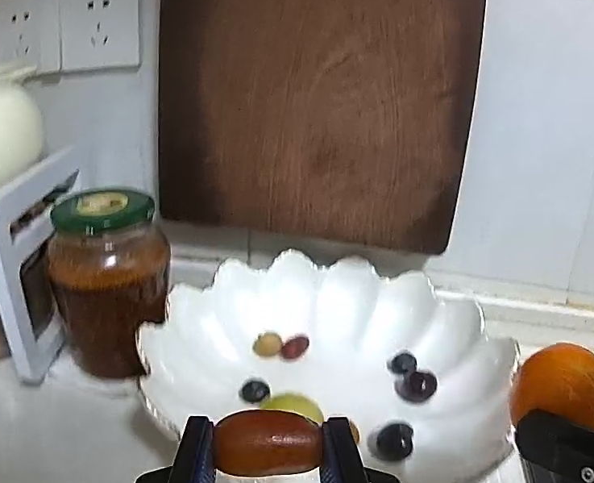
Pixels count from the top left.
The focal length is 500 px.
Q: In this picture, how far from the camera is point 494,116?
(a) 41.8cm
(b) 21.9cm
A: (a)
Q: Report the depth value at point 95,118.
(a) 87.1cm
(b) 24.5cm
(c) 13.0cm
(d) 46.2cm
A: (d)
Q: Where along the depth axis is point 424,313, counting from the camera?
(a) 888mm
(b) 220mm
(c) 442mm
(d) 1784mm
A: (c)
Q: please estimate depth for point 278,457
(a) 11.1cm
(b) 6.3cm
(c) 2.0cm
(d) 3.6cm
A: (a)
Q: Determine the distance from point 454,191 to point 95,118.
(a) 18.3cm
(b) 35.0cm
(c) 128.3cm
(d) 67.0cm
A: (b)
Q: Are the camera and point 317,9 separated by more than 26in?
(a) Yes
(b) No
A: (b)
